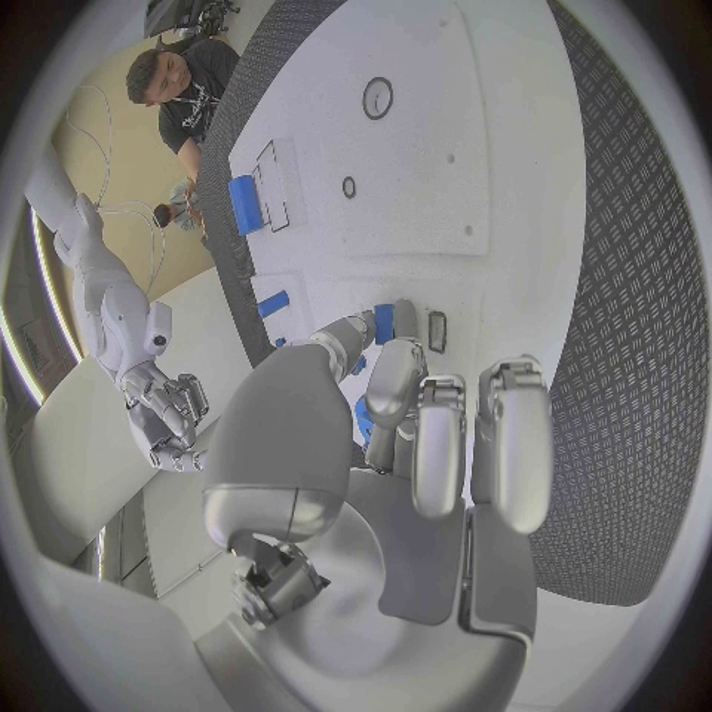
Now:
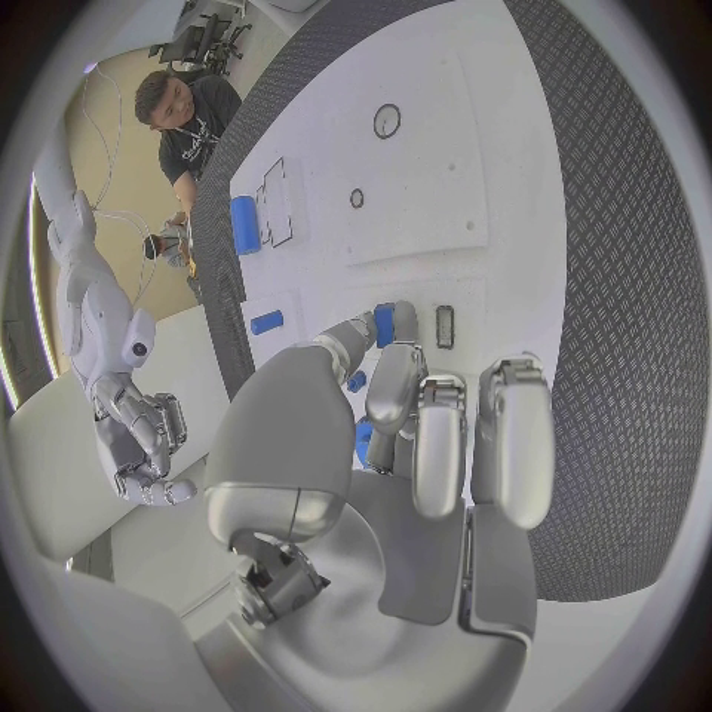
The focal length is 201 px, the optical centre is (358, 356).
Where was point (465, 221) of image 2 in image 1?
[463, 225]
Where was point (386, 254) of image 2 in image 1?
[380, 250]
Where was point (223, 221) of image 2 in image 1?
[226, 194]
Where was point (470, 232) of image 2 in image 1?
[469, 237]
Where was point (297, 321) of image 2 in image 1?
[302, 303]
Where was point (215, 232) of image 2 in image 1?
[221, 204]
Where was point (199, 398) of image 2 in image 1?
[220, 355]
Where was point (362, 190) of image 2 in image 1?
[354, 179]
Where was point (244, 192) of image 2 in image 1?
[241, 171]
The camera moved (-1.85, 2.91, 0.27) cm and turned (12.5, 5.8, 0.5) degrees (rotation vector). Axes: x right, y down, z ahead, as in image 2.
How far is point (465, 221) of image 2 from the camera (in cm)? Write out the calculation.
Match in image 1: (463, 225)
Lens distortion: too large to triangulate
Depth by eye ≈ 9.7 cm
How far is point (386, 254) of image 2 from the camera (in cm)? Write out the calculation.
Match in image 1: (380, 250)
Lens distortion: too large to triangulate
Depth by eye ≈ 13.2 cm
